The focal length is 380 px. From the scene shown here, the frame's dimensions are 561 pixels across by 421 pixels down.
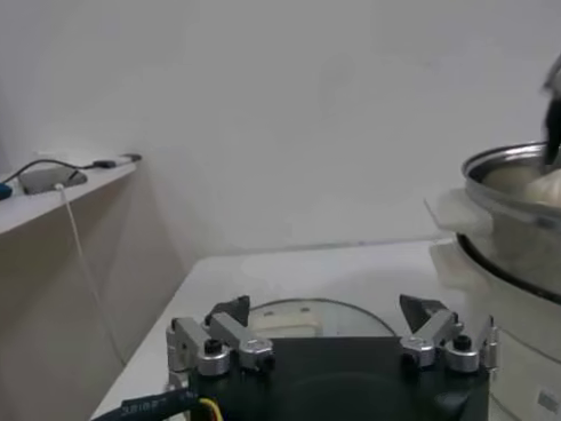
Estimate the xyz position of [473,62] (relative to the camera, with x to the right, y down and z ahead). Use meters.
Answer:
(0.330, -0.253, 0.618)

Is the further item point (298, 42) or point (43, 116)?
point (43, 116)

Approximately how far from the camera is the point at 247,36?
2.152 feet

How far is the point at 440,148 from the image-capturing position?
67.1 cm

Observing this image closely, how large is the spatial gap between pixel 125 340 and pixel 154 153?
1.477 feet

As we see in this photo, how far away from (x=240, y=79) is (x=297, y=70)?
104mm

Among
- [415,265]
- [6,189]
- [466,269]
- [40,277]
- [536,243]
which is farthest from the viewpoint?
[40,277]

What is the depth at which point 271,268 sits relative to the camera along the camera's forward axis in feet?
2.291

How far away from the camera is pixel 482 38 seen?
0.603 metres

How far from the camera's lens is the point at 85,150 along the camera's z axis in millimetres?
761

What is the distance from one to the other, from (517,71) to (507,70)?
0.051 feet

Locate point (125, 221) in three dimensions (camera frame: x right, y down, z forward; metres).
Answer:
(-0.319, 0.023, 0.796)

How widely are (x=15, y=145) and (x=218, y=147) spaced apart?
16.24 inches

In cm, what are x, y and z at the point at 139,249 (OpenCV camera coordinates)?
(-29.5, 8.3, 81.1)

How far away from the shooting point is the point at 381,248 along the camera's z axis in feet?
2.346

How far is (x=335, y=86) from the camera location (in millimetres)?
662

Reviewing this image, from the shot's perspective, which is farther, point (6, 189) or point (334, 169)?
point (334, 169)

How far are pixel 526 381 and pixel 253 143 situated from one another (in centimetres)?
55.7

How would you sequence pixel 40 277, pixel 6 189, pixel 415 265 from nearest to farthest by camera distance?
pixel 6 189 → pixel 415 265 → pixel 40 277

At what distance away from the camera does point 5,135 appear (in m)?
0.774

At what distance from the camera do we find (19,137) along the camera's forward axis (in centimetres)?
77.2

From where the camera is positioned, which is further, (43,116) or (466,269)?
(43,116)

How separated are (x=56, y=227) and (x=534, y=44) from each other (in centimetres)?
97.3
